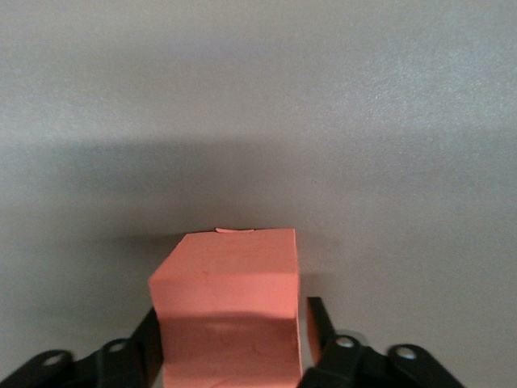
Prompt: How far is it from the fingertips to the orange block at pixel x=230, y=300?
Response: roughly 45 millimetres

